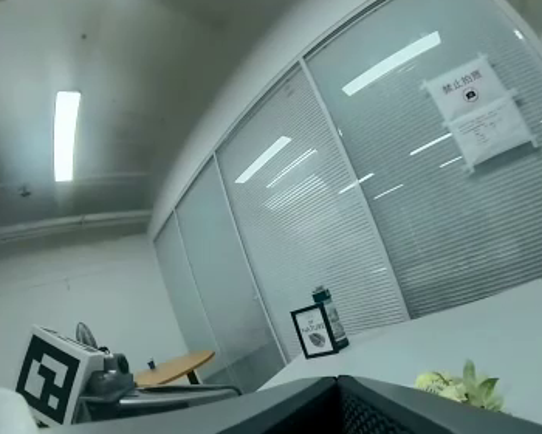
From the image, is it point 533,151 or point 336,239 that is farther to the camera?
point 336,239

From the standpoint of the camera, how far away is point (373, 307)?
1.114 m

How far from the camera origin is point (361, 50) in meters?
1.170

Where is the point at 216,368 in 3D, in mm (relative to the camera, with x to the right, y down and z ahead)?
(-778, 1818, 2603)

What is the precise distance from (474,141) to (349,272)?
3.018 ft

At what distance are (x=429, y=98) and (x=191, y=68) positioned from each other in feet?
8.335

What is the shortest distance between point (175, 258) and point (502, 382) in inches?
130.49

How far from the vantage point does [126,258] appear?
3.509 meters

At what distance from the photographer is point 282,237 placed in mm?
1618

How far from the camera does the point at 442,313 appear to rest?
626mm

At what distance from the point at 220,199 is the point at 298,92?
1117 mm

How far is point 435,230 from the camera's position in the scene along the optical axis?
0.894 m

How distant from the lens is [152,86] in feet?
8.502

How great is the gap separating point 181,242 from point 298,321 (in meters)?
2.336

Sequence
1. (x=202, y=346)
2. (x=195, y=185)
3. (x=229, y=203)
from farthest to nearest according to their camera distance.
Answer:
(x=202, y=346), (x=195, y=185), (x=229, y=203)

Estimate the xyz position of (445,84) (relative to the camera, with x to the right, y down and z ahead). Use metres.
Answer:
(0.746, -0.663, 0.846)

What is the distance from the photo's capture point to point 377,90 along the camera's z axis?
3.639 ft

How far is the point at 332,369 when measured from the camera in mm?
620

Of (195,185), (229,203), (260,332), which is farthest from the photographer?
(195,185)

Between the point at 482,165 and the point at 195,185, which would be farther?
the point at 195,185

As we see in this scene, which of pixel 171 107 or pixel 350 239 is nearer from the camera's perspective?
pixel 350 239

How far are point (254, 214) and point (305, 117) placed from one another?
2.589 feet

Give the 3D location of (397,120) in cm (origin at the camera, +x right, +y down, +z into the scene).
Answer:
(59.1, -50.8, 103.3)
